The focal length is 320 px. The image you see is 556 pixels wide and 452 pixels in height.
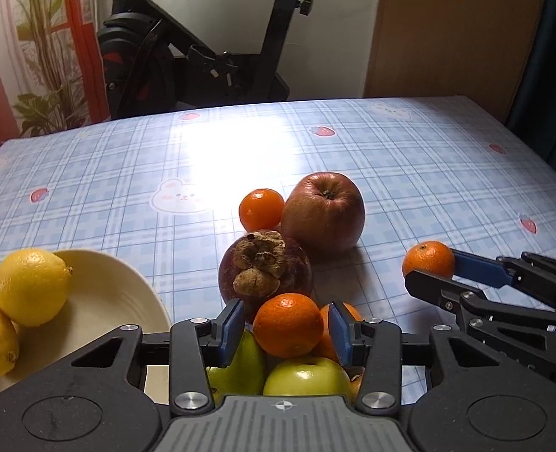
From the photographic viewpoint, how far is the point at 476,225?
10.80 inches

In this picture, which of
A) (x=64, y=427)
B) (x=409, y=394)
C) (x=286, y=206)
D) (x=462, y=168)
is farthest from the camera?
(x=462, y=168)

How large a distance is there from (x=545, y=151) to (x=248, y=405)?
0.697 metres

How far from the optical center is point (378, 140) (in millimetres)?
370

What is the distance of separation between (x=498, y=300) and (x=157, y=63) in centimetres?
113.4

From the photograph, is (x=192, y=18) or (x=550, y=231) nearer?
(x=550, y=231)

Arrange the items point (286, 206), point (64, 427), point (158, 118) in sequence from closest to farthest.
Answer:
point (64, 427) < point (286, 206) < point (158, 118)

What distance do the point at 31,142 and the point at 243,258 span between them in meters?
0.461

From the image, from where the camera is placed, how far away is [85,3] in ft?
2.214

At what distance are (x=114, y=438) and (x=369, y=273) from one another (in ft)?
0.714

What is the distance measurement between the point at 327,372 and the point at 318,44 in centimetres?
119.6

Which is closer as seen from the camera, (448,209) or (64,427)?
(64,427)

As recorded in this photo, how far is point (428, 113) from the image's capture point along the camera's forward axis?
44.2 cm

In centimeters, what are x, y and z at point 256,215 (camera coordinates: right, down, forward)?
(-1.6, -0.8, 23.9)

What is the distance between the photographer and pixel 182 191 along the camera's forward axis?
0.970 ft

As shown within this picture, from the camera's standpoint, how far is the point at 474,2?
0.383 m

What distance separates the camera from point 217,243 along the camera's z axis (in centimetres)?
25.3

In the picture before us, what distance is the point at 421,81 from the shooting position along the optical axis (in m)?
0.531

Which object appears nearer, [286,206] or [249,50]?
[286,206]

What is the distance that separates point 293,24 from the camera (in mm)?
1018

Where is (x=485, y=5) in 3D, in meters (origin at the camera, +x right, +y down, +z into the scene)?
(0.376, -0.408, 0.378)

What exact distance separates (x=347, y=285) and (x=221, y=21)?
1226 millimetres

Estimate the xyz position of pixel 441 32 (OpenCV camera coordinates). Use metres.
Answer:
(0.299, -0.361, 0.449)
